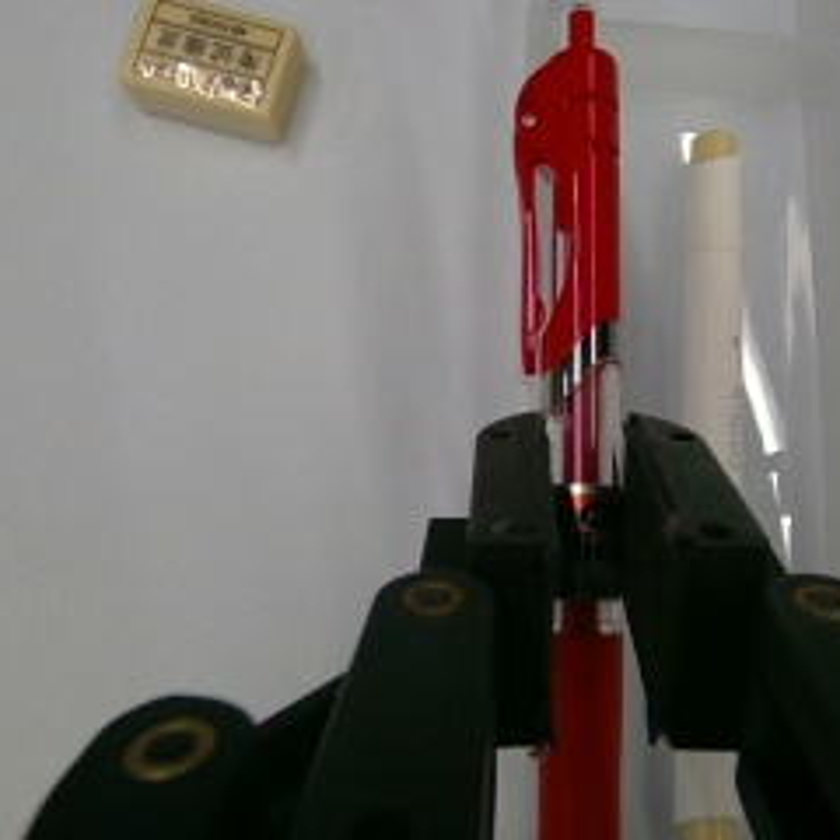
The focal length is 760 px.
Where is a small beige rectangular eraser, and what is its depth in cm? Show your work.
Position in the image: (215, 61)
Edge pixels: (126, 44), (296, 89)
Apparent size = sqrt((296 - 126)**2 + (89 - 44)**2) = 176 px
True size ~ 3.5 cm
Distance from the camera = focal length * true size / apparent size = 760 * 3.5 / 176 = 15.1 cm
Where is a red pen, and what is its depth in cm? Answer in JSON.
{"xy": [565, 141], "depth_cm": 9.2}
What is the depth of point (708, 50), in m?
0.18
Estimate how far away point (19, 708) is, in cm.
14.5
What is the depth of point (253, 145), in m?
0.17
